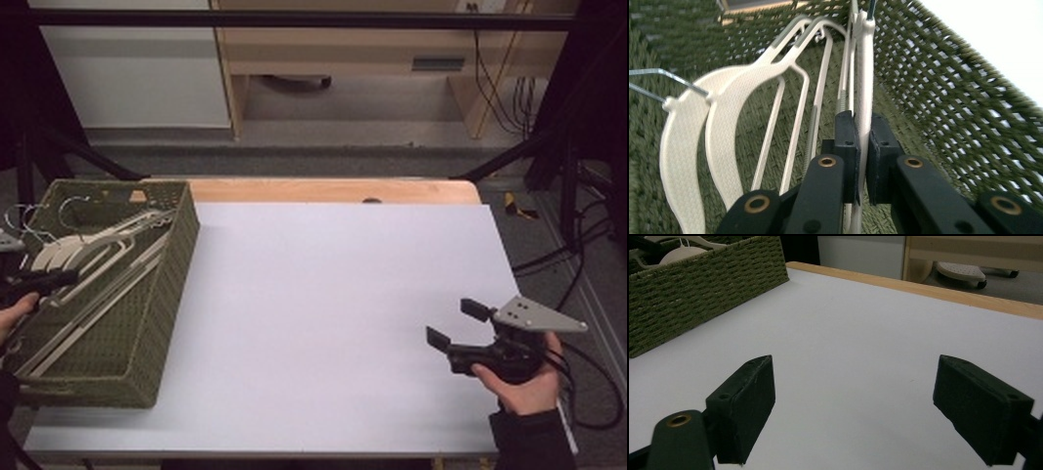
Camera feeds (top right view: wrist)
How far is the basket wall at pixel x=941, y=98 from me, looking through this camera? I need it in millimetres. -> 205 mm
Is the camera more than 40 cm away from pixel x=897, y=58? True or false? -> false
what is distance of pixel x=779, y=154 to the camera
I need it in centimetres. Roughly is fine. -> 23 cm
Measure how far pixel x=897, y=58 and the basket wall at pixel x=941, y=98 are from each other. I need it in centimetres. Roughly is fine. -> 7 cm
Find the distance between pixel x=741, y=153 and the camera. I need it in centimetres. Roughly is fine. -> 22 cm
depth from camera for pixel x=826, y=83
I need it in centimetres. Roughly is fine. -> 28 cm
